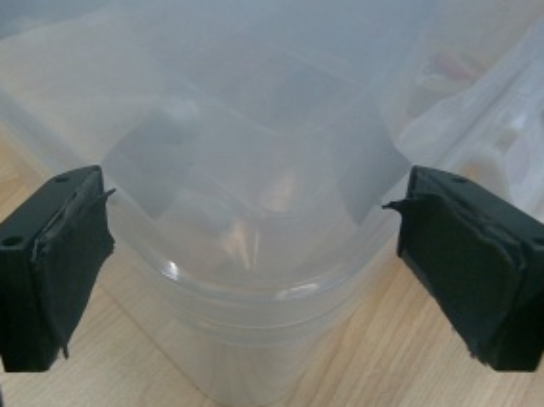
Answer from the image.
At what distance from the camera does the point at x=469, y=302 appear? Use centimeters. That's 8.8 centimeters.
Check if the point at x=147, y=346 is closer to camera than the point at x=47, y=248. no
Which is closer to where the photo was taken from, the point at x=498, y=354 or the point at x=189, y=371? It looks like the point at x=498, y=354 is nearer.
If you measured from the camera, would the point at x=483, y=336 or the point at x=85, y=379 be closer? The point at x=483, y=336, I think.
